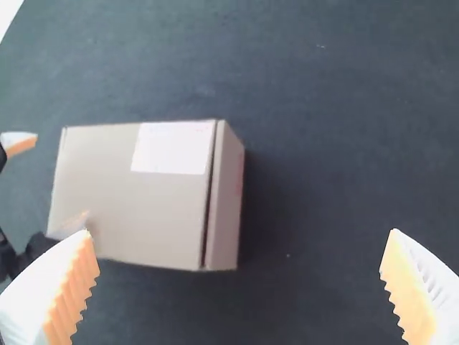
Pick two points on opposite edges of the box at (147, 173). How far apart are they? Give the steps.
Real span ≈ 12.5 cm
Edges: (140, 264), (151, 123)
Span in the image = √((151 - 140)² + (264 - 123)²) = 141 px
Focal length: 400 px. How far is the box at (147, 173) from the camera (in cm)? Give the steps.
Depth = focal length · real span / span in the image = 400 · 12.5 / 141 = 35.5 cm
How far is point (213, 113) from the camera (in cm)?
43.9
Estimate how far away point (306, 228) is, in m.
0.386
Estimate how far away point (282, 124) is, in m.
0.417
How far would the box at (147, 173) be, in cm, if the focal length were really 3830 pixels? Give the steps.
Depth = focal length · real span / span in the image = 3830 · 12.5 / 141 = 339.5 cm
